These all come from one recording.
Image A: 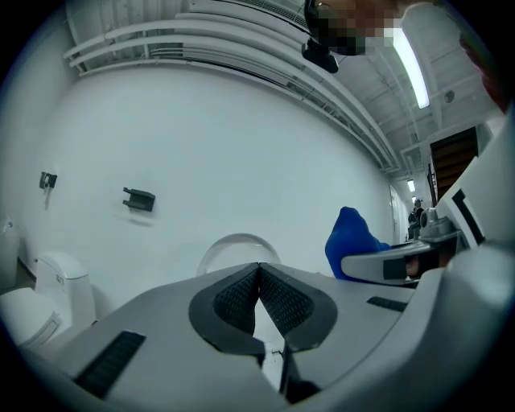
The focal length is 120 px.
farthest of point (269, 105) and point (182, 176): Point (269, 105)
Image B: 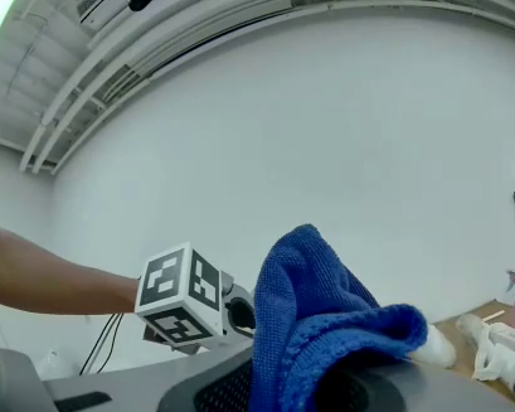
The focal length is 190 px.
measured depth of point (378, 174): 729 mm
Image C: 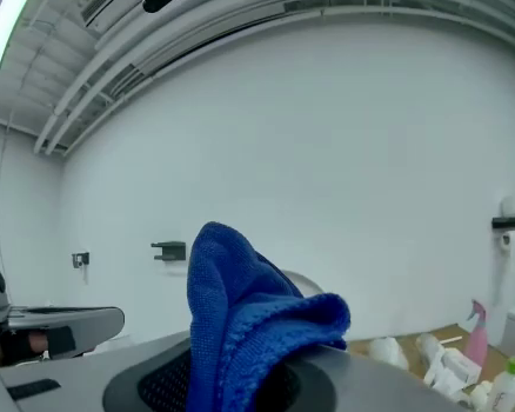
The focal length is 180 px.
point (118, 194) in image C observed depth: 1215 mm
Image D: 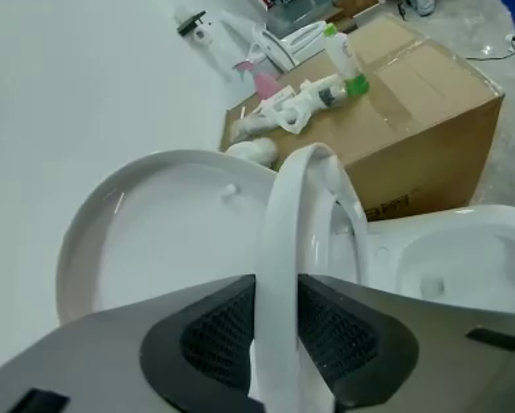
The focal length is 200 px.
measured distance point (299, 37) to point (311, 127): 1465 mm
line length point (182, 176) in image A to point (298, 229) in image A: 985 mm
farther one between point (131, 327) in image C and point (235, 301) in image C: Point (131, 327) in image C
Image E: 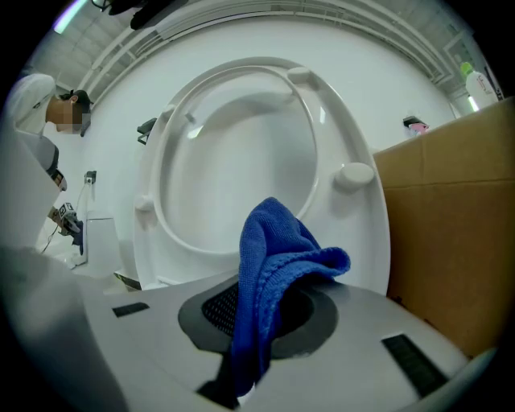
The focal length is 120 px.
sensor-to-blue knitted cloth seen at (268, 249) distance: 93 mm
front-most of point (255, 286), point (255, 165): Point (255, 286)
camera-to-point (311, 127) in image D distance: 539 mm
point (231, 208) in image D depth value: 344 mm
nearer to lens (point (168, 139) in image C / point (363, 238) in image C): Point (363, 238) in image C
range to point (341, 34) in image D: 334 mm
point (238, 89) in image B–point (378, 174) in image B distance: 958 mm
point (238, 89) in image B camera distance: 1150 mm
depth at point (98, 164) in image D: 458 mm
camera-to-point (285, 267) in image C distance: 769 mm
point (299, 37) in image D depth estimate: 1329 mm
